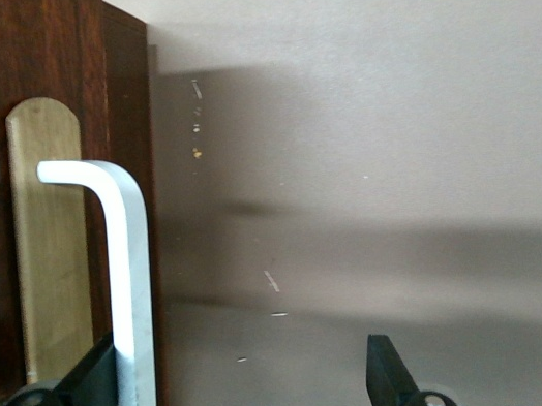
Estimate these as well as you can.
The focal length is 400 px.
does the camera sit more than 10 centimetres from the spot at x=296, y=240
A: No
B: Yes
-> B: Yes
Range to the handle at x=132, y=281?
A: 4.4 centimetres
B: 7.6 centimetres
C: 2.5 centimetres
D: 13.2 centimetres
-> D: 13.2 centimetres
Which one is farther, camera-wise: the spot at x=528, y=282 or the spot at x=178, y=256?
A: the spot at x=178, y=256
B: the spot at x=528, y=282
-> A: the spot at x=178, y=256
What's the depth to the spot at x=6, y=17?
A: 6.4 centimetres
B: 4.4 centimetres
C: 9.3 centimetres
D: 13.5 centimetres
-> D: 13.5 centimetres
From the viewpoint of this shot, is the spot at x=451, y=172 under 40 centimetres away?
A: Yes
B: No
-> A: Yes
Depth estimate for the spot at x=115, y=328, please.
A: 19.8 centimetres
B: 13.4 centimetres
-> B: 13.4 centimetres
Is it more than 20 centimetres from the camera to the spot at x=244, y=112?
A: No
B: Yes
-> B: Yes
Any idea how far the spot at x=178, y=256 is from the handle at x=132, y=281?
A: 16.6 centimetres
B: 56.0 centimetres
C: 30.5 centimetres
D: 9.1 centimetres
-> A: 16.6 centimetres
